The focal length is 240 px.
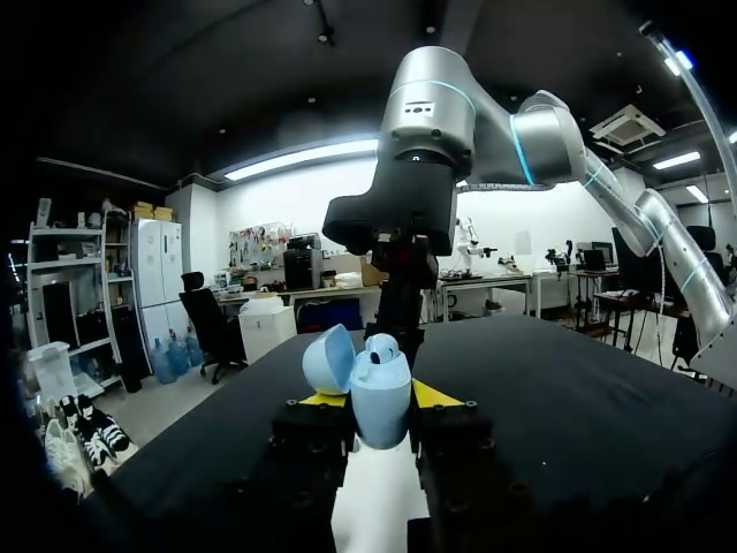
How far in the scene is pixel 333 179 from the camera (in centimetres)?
305.3

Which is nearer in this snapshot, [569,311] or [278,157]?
[278,157]

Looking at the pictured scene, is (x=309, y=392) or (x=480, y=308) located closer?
(x=309, y=392)

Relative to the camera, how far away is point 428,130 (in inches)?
6.42

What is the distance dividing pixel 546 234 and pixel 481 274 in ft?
5.121

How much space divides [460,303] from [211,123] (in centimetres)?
433.4

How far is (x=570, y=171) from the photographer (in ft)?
0.577

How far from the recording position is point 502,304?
115.39 inches

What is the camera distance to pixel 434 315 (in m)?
2.749

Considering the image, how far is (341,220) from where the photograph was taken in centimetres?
18.6

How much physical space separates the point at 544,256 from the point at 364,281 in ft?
8.212

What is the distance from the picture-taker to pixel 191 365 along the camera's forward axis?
2.117 m

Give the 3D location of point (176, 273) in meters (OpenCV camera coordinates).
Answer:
(-2.861, -0.228, 2.414)

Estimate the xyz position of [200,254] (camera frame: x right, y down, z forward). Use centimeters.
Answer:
(-272.4, -53.4, 280.6)

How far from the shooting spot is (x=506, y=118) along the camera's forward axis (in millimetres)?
195

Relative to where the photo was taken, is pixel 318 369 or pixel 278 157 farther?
pixel 278 157

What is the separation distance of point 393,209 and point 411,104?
0.108 m

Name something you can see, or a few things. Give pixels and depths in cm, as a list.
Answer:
- earbud case [382, 386]: 8.7 cm
